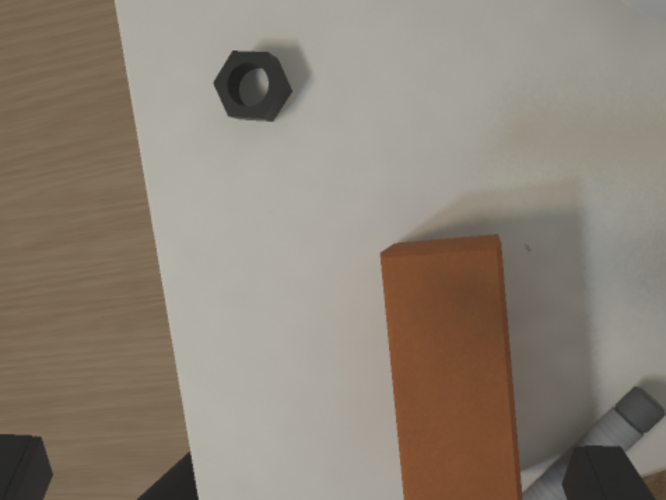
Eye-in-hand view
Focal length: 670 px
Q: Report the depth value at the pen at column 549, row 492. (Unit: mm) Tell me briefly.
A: In this image, the depth of the pen at column 549, row 492 is roughly 189 mm.
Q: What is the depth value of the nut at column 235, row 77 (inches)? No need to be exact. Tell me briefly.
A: The nut at column 235, row 77 appears at a camera distance of 8 in.
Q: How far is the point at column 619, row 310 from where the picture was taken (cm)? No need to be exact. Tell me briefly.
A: In this image, the depth of the point at column 619, row 310 is roughly 19 cm.
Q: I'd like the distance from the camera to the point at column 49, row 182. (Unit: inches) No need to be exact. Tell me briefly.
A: Along the camera's viewing axis, the point at column 49, row 182 is 43 in out.
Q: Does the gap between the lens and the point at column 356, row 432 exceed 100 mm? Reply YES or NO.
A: YES
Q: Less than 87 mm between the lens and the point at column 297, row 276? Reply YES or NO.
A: NO
